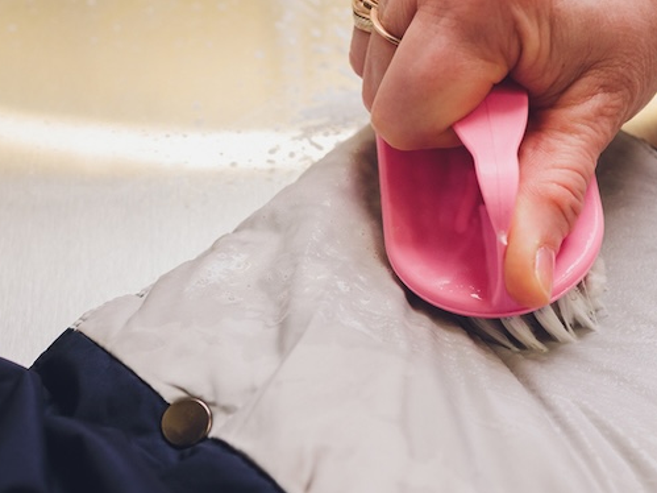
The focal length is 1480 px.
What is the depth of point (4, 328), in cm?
39.9
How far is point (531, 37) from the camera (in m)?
0.373
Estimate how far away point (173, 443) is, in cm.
34.0
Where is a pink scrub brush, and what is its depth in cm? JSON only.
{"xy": [474, 230], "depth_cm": 38.4}
